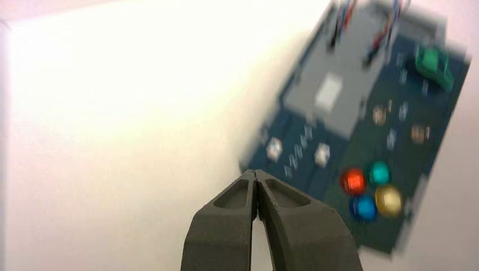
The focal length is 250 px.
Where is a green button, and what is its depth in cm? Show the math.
Pixel: (379, 169)
Edge pixels: (379, 161), (379, 184)
Size in the image = 184 − 161 = 23 px
Physical size ≈ 2.8 cm
Distance from the camera = focal length × physical size ÷ size in the image = 250 × 2.8 ÷ 23 = 30.4 cm
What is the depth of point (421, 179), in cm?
30.2
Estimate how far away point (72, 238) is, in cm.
30.2
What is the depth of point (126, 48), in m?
0.38
